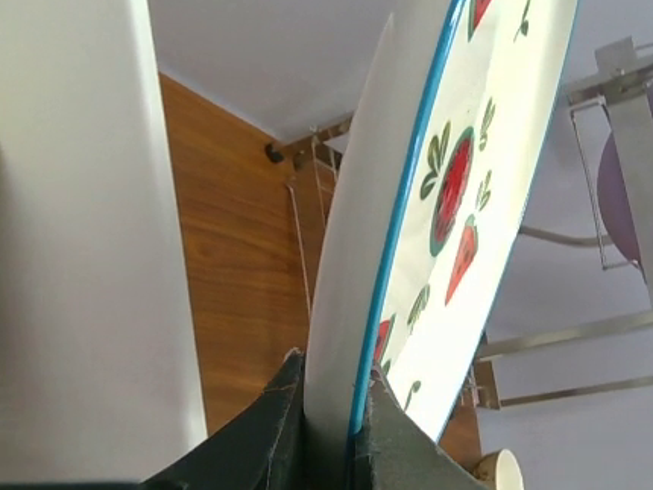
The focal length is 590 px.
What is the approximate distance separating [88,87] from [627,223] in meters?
0.388

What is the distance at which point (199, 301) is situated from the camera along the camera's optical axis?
1.697 ft

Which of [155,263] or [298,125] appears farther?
[298,125]

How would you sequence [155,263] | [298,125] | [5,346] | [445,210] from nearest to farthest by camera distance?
[445,210]
[155,263]
[5,346]
[298,125]

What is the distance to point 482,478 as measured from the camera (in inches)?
31.67

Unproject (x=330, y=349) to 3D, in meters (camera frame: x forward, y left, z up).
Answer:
(0.097, -0.001, -0.017)

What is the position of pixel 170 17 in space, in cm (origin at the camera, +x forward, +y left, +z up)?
(49.8, 12.6, 18.5)

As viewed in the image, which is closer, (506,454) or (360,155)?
(360,155)

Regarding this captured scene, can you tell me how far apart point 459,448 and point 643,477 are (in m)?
0.276

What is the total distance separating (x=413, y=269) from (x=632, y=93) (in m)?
0.372

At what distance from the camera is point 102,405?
0.946 feet

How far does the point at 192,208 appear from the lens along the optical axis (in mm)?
539

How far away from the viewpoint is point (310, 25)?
1.707 feet

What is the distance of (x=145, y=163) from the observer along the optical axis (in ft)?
0.942

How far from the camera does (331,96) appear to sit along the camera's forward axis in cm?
62.0

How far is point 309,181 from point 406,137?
22.06 inches

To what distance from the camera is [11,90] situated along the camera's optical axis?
335mm

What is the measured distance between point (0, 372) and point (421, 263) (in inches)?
10.30

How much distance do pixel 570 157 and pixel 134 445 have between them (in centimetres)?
69.9

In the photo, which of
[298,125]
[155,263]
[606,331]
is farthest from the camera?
[298,125]

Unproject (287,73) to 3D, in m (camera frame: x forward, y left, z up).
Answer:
(0.579, 0.036, 0.164)

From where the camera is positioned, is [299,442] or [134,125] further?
[134,125]

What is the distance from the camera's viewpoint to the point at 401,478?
0.073 meters
